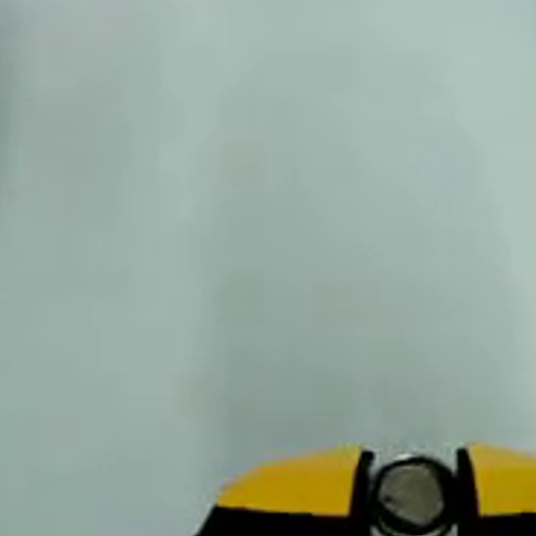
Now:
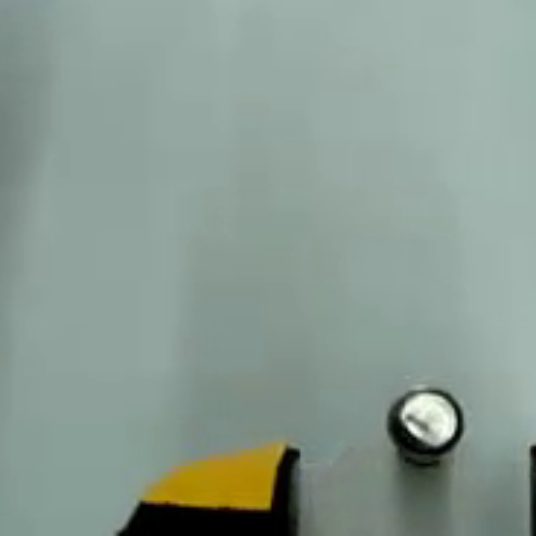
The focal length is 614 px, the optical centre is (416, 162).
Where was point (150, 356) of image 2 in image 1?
[134, 397]
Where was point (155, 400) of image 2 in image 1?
[142, 444]
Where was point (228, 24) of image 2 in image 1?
[204, 33]
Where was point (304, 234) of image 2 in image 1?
[290, 259]
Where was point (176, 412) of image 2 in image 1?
[164, 456]
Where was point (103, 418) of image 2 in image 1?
[91, 462]
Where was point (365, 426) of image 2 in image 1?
hidden
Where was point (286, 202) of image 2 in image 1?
[270, 225]
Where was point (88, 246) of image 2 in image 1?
[67, 280]
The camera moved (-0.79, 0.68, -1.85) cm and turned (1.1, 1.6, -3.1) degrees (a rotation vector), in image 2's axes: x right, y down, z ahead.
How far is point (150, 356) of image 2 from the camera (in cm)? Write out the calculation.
In image 1: (134, 397)
Lens distortion: too large to triangulate
Depth by eye ≈ 17.3 cm
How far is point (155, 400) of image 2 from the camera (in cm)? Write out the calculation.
In image 1: (142, 444)
Lens distortion: too large to triangulate
Depth by eye ≈ 16.6 cm
